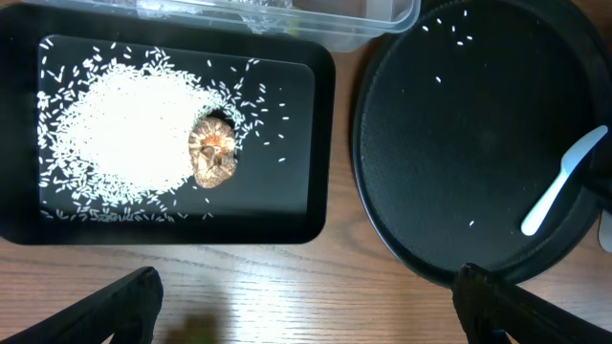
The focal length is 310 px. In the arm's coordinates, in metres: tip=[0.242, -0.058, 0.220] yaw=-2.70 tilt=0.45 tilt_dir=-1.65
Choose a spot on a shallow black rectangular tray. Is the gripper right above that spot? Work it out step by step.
Shallow black rectangular tray: at (269, 209)
Spot straight below the gripper: (256, 189)
Error right in the picture ≈ 0.013 m
Error up in the picture ≈ -0.022 m
Picture right, in the arm's axes = (cos(yaw), sin(yaw)) = (cos(-2.70), sin(-2.70)) = (-0.904, -0.427)
Picture up, in the arm's axes = (-sin(yaw), cos(yaw)) = (0.427, -0.904)
Move = error right × picture right + error up × picture up = 0.013 × (-0.904, -0.427) + (-0.022) × (0.427, -0.904) = (-0.021, 0.014) m
New position = tip + move = (0.242, -0.058) + (-0.021, 0.014) = (0.221, -0.044) m
Distance to move = √((-0.021)² + 0.014²) = 0.025 m
Lined up (within 0.02 m)? 0.025 ≥ 0.02, so no
